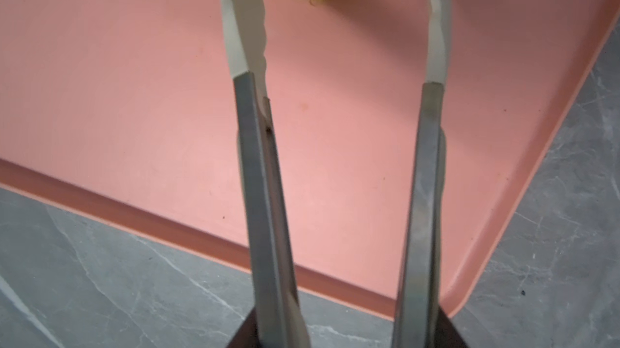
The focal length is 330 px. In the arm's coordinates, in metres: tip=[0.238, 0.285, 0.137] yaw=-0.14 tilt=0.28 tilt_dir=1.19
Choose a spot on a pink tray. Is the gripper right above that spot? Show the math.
Pink tray: pixel (56, 25)
Spot straight below the gripper: (328, 173)
Gap right in the image ≈ -0.149 m
Gap up in the image ≈ 0.085 m
Image right, in the arm's axes = (cos(yaw), sin(yaw)) = (cos(-0.14), sin(-0.14)) = (0.990, -0.140)
Image up, in the arm's axes = (-sin(yaw), cos(yaw)) = (0.140, 0.990)
Move = gap right · image right + gap up · image up = -0.149 · (0.990, -0.140) + 0.085 · (0.140, 0.990) = (-0.136, 0.105) m
New position = tip + move = (0.238, 0.285) + (-0.136, 0.105) = (0.102, 0.390) m
Length of the move = √((-0.136)² + 0.105²) = 0.172 m
Lined up (within 0.02 m)? 0.172 ≥ 0.02, so no
